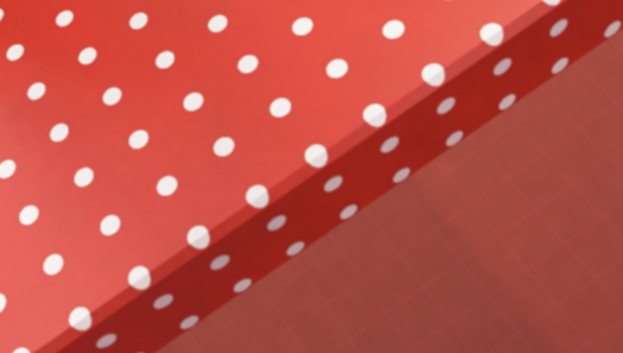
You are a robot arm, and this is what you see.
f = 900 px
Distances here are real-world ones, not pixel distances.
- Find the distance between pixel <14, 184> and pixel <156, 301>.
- 4.5 centimeters
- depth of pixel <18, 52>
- 22.5 centimeters
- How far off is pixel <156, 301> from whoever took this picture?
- 19.3 centimeters
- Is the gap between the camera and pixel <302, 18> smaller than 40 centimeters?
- yes
